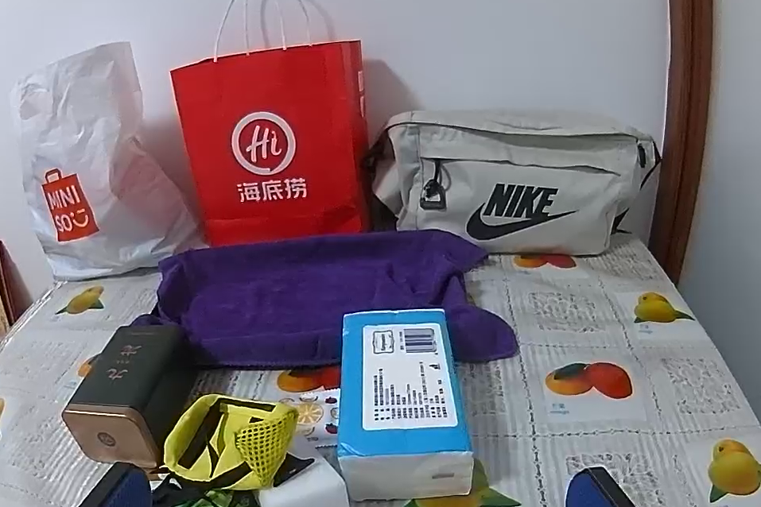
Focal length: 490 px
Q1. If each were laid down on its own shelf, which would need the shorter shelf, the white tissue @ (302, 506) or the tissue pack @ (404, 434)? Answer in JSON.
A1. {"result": "the white tissue"}

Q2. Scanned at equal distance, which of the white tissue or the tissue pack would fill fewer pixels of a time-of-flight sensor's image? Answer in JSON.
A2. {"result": "the white tissue"}

